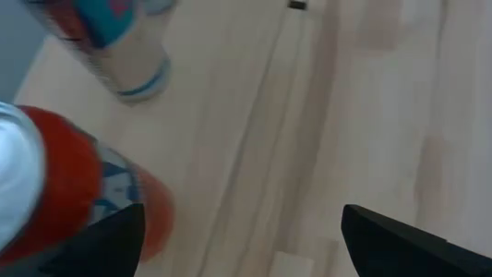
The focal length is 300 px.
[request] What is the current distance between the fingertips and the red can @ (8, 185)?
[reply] Around 0.077 m
